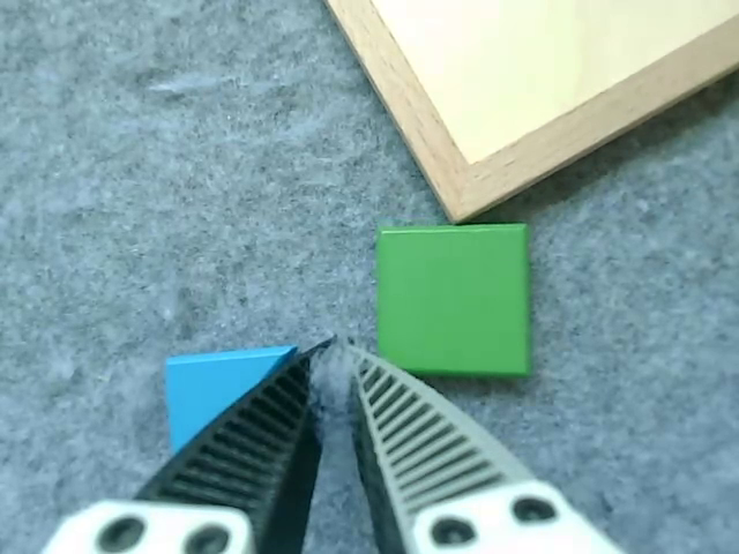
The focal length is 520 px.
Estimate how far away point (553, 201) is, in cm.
12.7
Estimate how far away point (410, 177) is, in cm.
13.3
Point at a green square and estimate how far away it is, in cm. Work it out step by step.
Location: (453, 300)
Edges: (376, 301), (527, 299)
Size in pixels = sqrt((527 - 376)**2 + (301 - 299)**2) = 151 px
Physical size ~ 3.4 cm
Distance from the camera = focal length * physical size / size in pixels = 520 * 3.4 / 151 = 11.7 cm
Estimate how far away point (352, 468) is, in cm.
13.0
